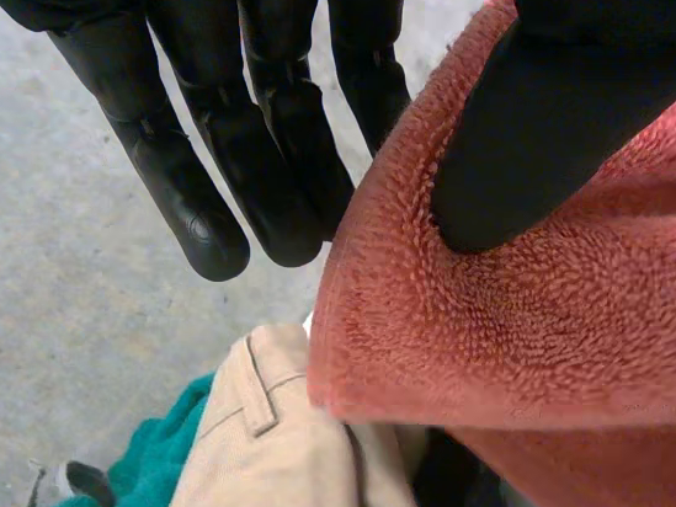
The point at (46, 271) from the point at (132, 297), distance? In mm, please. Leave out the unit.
93
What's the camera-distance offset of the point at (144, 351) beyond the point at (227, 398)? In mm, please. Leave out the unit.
336
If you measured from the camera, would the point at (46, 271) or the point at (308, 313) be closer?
point at (46, 271)
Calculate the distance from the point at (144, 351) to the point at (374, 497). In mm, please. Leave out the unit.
459
